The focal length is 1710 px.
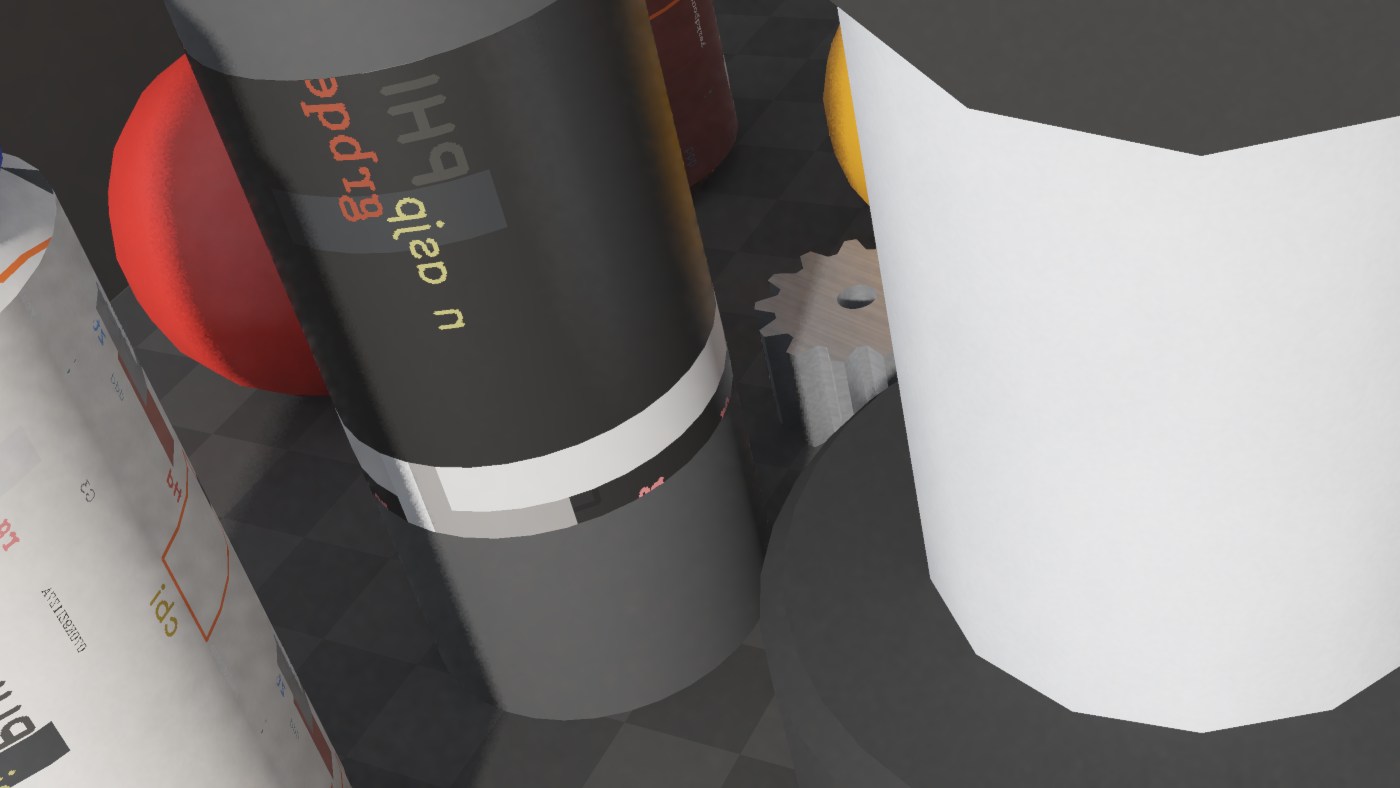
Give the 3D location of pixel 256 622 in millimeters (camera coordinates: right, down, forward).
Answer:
(-54, 28, 209)

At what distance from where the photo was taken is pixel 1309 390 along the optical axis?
17.1 centimetres

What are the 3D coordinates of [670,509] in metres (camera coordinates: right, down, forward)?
(-0.004, 0.017, 0.252)

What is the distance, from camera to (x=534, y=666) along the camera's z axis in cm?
26.4

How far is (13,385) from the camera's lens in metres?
0.164

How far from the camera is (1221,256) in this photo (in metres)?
0.161

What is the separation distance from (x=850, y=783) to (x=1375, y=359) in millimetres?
81

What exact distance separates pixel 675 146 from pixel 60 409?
0.098m

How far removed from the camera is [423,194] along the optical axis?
0.211 m

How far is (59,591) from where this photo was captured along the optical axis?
6.78 inches

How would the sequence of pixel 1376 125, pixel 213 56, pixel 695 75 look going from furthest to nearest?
pixel 695 75 → pixel 213 56 → pixel 1376 125

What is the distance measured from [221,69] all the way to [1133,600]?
12.5 centimetres

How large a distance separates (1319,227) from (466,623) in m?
0.149

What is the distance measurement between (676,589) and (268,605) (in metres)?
0.088

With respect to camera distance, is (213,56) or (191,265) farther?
(191,265)

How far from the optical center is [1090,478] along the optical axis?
0.183 metres

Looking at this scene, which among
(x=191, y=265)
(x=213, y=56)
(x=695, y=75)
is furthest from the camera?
(x=695, y=75)

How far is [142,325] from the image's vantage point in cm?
39.2

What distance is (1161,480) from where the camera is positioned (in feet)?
0.588

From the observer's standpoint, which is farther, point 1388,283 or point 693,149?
point 693,149

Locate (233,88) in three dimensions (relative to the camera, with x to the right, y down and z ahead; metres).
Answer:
(-0.057, -0.037, 0.209)

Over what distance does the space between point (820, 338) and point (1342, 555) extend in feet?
0.420
